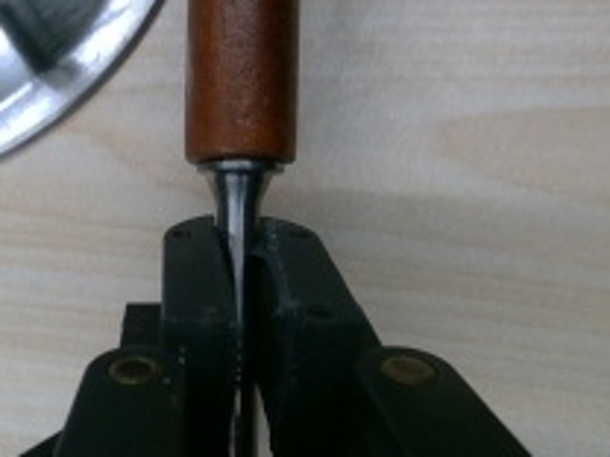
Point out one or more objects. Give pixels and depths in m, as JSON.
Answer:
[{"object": "ladle", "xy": [241, 30], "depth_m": 0.085}]

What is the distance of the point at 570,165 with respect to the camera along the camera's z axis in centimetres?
14.2

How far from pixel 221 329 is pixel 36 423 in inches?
3.00

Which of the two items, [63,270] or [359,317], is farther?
[63,270]

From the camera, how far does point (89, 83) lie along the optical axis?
0.442 ft

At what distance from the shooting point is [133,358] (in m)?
0.072

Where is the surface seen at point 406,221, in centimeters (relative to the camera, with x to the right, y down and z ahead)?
(2.0, -0.2, 13.8)

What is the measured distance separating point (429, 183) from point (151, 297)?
63mm

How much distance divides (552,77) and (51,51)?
4.21 inches

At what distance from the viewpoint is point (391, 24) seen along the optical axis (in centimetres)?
14.3

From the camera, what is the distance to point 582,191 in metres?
0.142

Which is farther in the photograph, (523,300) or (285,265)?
(523,300)

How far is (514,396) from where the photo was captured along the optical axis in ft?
0.446

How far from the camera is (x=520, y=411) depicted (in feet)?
0.446

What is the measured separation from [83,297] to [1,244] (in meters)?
0.022

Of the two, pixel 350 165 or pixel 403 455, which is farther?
pixel 350 165

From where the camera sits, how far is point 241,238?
0.092 m

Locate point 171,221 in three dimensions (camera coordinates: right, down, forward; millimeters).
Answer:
(-29, -2, 135)
